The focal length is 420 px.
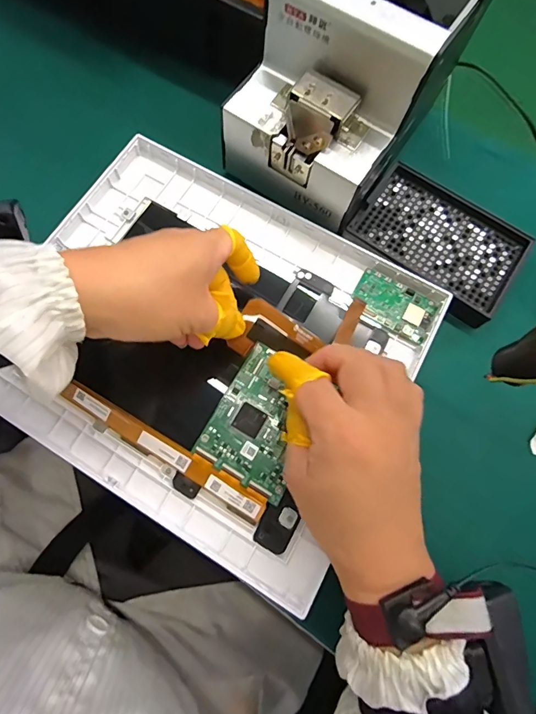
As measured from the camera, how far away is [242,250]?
0.285 metres

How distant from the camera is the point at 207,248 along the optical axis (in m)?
0.237

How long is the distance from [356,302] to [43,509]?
0.404 meters

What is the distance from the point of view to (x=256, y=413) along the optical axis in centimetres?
30.5

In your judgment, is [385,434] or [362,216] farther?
[362,216]

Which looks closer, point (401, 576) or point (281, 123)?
point (401, 576)

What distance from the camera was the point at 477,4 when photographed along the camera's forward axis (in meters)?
0.257

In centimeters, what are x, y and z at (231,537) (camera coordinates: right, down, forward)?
(-2.6, 12.1, 29.5)

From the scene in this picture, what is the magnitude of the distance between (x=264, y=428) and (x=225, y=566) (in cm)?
9.3

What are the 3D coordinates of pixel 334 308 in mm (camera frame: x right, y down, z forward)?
(52, -41, 335)

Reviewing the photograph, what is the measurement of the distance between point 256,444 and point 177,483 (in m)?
0.061

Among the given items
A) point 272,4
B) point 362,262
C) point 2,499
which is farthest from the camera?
point 2,499

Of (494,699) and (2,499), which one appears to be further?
(2,499)

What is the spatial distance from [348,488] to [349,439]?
25 millimetres

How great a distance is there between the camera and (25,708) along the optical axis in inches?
9.63

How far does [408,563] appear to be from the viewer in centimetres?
24.8

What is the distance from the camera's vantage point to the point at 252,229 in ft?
1.141

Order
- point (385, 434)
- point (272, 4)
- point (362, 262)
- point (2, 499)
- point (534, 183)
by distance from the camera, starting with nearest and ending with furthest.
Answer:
point (385, 434) < point (272, 4) < point (362, 262) < point (534, 183) < point (2, 499)

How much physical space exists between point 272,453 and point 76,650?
191 millimetres

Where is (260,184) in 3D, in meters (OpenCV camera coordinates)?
(-0.007, -0.160, 0.368)

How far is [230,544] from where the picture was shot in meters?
0.295

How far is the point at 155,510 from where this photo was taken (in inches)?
11.53

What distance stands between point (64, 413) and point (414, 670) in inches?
10.23
